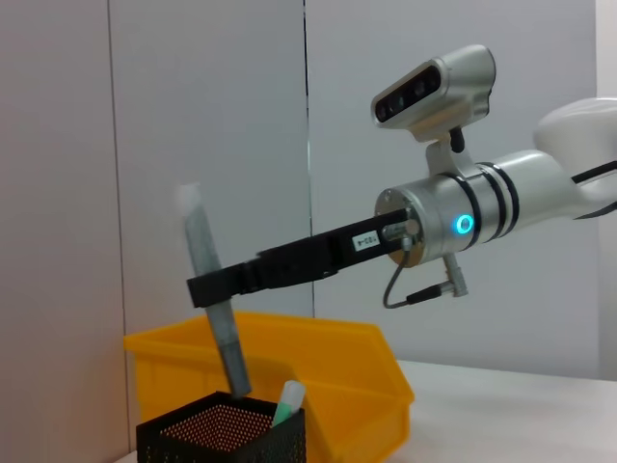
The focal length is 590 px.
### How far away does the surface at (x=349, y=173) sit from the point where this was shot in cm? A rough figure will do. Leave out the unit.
90

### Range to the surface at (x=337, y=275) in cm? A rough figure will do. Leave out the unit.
92

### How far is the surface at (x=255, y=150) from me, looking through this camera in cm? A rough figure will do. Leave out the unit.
78

